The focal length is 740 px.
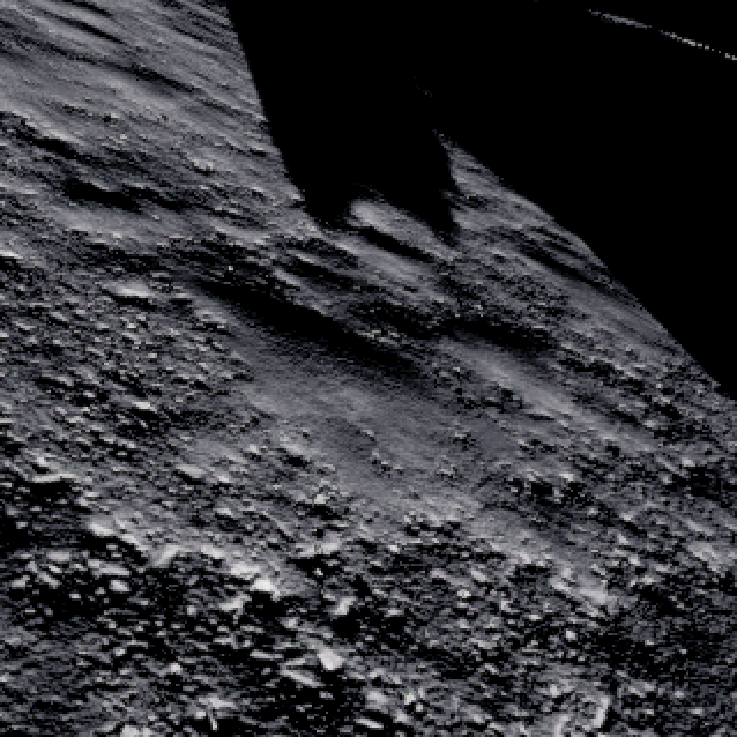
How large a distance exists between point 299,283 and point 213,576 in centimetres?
242

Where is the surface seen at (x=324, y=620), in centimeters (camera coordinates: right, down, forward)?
(-15, 81, 238)

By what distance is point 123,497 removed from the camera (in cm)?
240

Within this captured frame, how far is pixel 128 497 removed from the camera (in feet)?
7.89

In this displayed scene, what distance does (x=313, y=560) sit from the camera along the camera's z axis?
2.57 meters

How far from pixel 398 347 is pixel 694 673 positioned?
84.6 inches

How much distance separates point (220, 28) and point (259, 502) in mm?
9473

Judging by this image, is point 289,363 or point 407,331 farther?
point 407,331

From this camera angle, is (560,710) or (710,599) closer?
(560,710)

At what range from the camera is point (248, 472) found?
279 cm

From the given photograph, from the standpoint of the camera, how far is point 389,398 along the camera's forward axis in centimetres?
376

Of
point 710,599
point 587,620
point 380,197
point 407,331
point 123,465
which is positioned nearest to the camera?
point 123,465

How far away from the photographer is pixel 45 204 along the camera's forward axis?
380 centimetres

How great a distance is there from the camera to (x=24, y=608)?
6.28 feet

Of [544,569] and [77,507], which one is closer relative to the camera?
[77,507]

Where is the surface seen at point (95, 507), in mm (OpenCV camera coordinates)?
(-882, 445, 2309)

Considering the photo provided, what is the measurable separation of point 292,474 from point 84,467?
0.82 m

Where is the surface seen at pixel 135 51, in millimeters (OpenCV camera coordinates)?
(-2374, -3189, 7282)

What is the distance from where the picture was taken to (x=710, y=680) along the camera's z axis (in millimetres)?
3062

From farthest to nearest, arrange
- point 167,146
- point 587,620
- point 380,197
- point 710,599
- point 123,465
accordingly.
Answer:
point 380,197, point 167,146, point 710,599, point 587,620, point 123,465

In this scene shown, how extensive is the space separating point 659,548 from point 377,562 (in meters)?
1.74

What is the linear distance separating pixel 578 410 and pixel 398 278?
149cm

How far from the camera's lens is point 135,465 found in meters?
2.54
